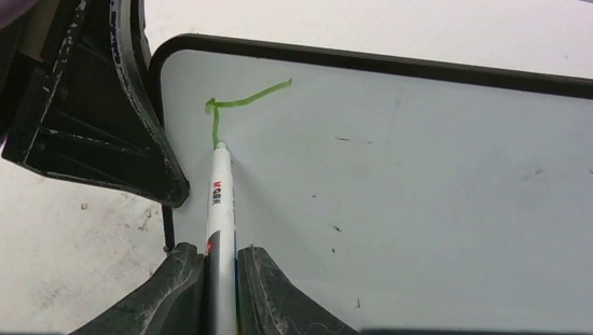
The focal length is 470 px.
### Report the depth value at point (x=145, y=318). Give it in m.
approx. 0.080 metres

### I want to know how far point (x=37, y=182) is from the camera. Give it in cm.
approx. 40.8 centimetres

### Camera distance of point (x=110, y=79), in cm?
approx. 17.8 centimetres

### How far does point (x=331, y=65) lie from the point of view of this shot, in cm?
approx. 18.2 centimetres

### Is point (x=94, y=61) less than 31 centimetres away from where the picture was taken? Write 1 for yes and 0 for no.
1

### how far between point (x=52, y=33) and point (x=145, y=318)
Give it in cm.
approx. 12.4 centimetres

